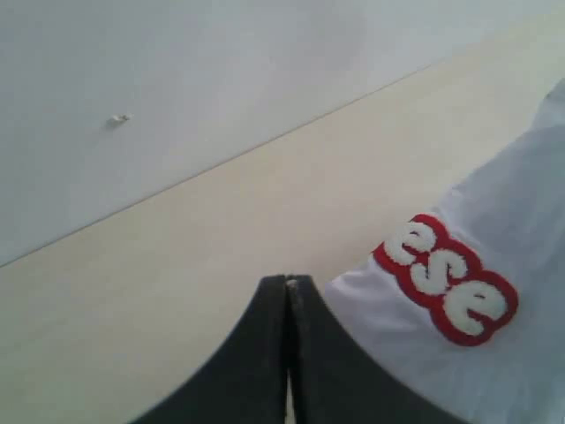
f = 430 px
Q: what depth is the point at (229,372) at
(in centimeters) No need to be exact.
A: 7 cm
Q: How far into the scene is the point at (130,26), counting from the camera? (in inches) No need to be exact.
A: 15 in
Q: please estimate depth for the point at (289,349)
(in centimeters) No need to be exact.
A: 10 cm
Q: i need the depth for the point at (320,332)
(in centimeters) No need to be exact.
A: 9 cm
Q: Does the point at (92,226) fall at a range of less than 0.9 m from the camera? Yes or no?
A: yes
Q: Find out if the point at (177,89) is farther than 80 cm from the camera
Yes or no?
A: no
